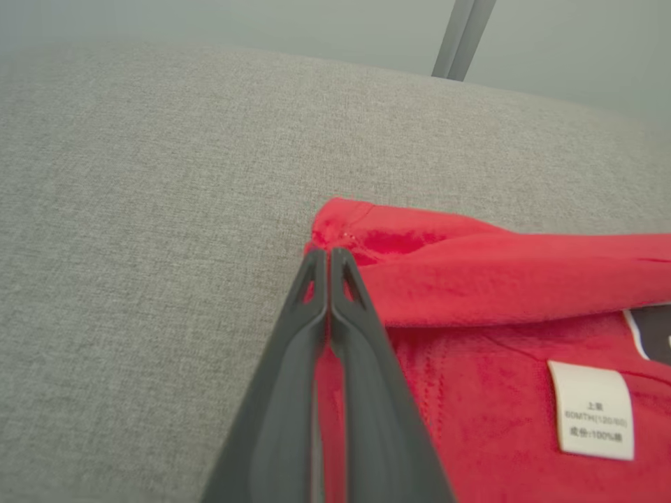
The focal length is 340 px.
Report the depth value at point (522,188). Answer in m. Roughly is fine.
Around 0.21 metres

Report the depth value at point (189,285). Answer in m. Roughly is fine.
Around 0.14 metres

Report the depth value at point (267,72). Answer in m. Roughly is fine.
Around 0.28 metres

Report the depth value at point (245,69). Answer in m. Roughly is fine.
Around 0.28 metres

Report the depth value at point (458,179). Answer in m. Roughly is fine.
Around 0.21 metres

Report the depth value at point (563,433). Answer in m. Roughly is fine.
Around 0.12 metres

